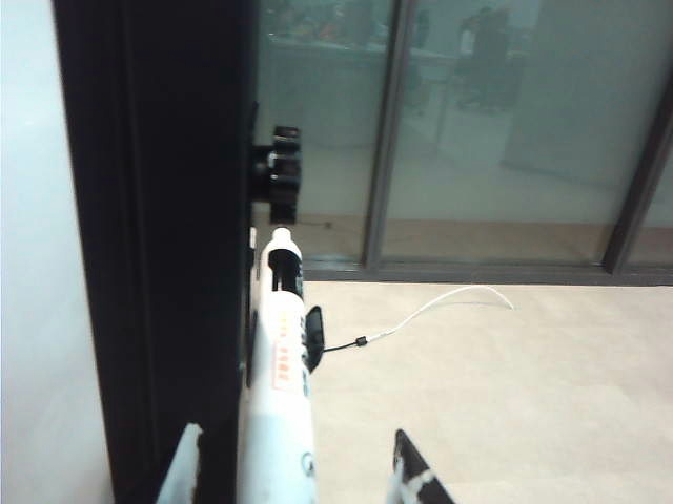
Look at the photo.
In this photo, of pixel x=286, y=144 and pixel x=281, y=55, the more distant one is pixel x=281, y=55.
From the camera's viewpoint, the closer of pixel x=637, y=135 and pixel x=160, y=169 is pixel x=160, y=169.
The direct distance between pixel x=160, y=169 and pixel x=637, y=135 works out to 190cm.
